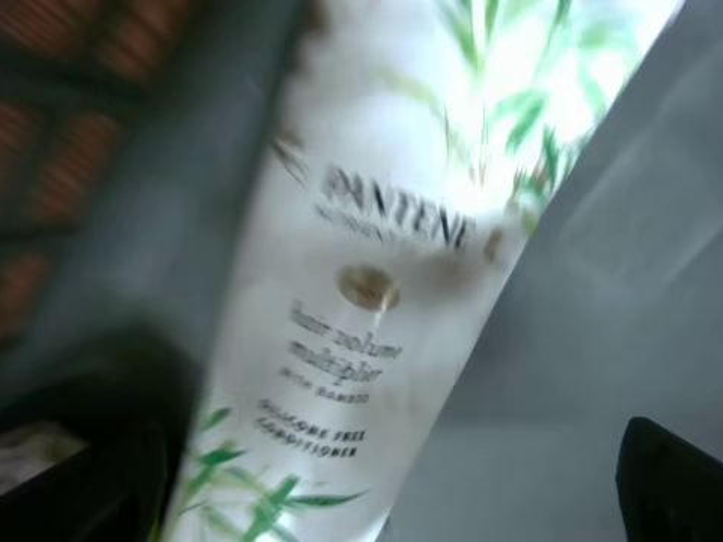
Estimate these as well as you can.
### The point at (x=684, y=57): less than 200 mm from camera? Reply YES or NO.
YES

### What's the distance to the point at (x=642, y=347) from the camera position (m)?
Roughly 0.135 m from the viewpoint.

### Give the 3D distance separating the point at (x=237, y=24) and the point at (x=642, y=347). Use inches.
That's roughly 5.4 in.

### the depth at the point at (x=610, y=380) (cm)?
That's 13.9 cm.

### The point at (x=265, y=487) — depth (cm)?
Looks like 11.1 cm.

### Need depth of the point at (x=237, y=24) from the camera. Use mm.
Its depth is about 116 mm.

